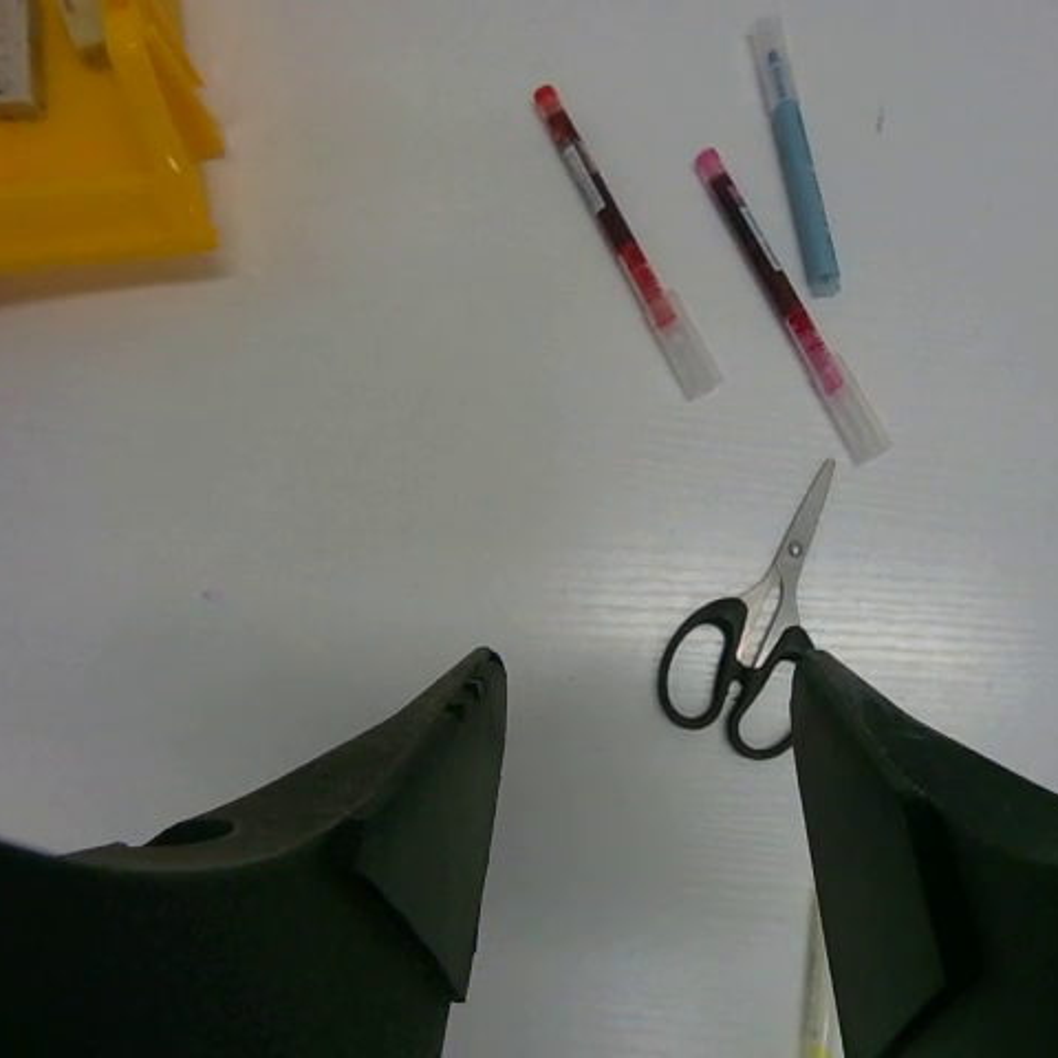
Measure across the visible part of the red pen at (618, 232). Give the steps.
True size: about 14.0 cm
Opposite edges: (538, 88), (706, 391)
Size in pixels = sqrt((706 - 538)^2 + (391 - 88)^2) = 346 px
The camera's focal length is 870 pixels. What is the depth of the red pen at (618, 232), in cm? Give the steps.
Distance = focal length * true size / size in pixels = 870 * 14.0 / 346 = 35.2 cm
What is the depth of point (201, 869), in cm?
5.6
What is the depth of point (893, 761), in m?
0.093
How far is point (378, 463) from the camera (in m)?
0.322
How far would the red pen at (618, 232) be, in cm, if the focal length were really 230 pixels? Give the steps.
Distance = focal length * true size / size in pixels = 230 * 14.0 / 346 = 9.3 cm
